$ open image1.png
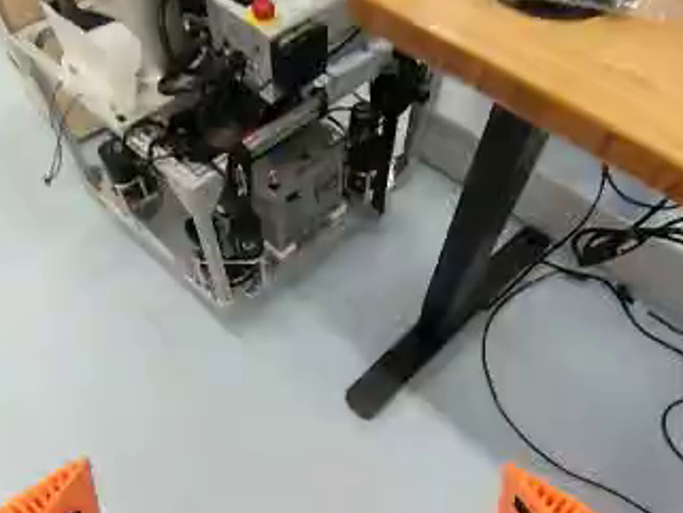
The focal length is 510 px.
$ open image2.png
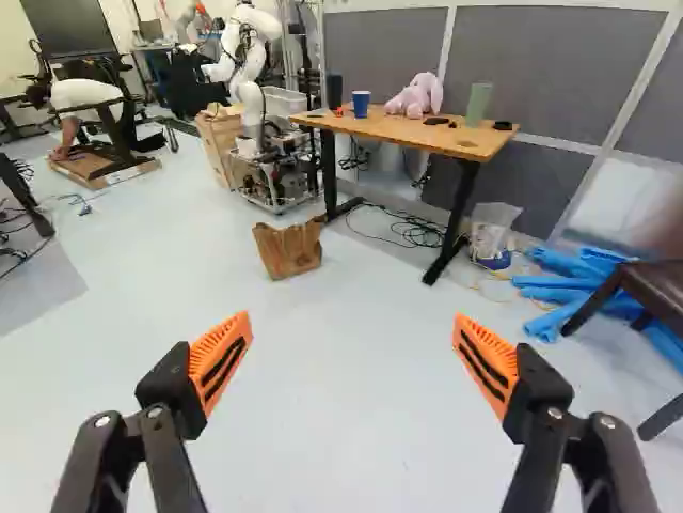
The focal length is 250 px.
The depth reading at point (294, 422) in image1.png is 89 centimeters.
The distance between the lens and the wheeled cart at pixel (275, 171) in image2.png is 169 centimeters.
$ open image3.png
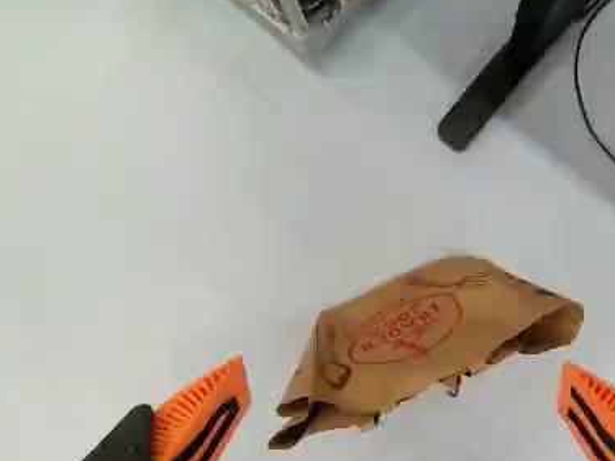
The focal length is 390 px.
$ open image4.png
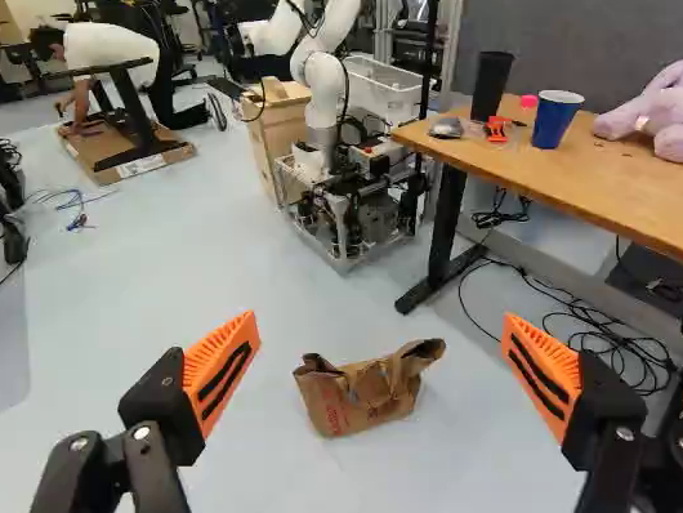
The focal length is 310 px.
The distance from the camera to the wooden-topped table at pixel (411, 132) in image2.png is 112 centimeters.
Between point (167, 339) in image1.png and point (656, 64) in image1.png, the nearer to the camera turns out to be point (656, 64) in image1.png.
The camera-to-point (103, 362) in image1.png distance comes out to 95 centimeters.
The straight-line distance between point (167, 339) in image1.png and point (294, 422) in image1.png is 31 centimeters.
